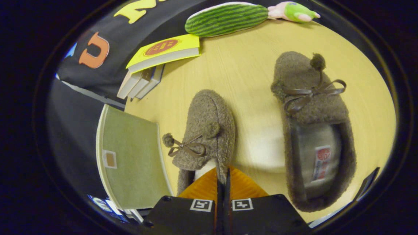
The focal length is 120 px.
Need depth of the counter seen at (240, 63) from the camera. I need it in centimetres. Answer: That's 22.5 centimetres.
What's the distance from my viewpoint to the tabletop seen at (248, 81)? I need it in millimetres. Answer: Roughly 198 millimetres.
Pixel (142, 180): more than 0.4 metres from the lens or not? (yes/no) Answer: no
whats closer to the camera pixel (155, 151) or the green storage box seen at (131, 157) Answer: Going with the green storage box seen at (131, 157).
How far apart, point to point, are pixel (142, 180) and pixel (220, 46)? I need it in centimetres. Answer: They're about 46.0 centimetres apart.
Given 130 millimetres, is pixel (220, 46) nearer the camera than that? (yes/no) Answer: no
